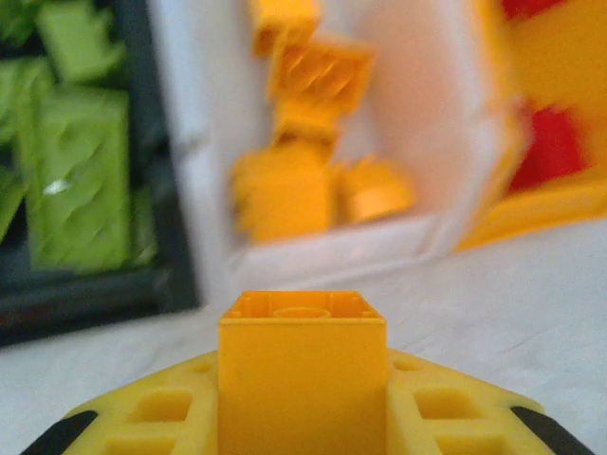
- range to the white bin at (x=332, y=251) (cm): 16
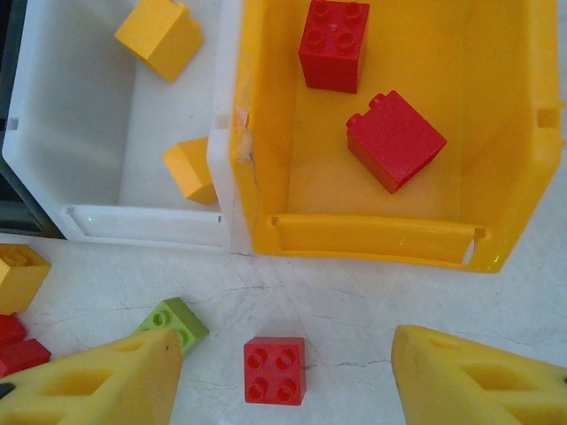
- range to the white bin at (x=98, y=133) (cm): 22
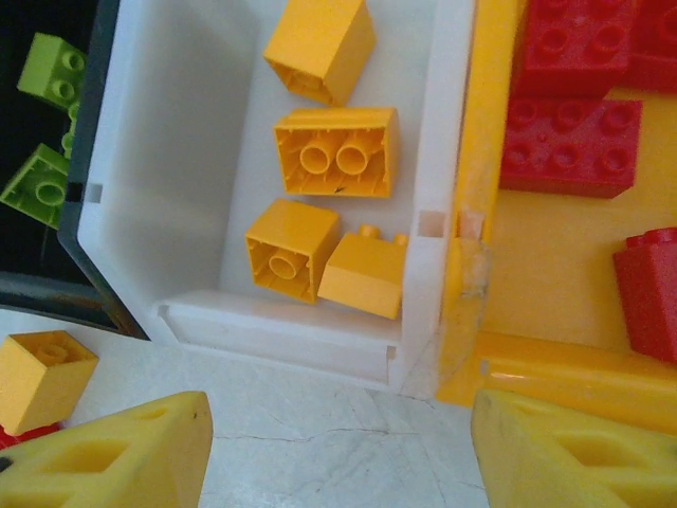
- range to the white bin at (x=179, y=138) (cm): 17
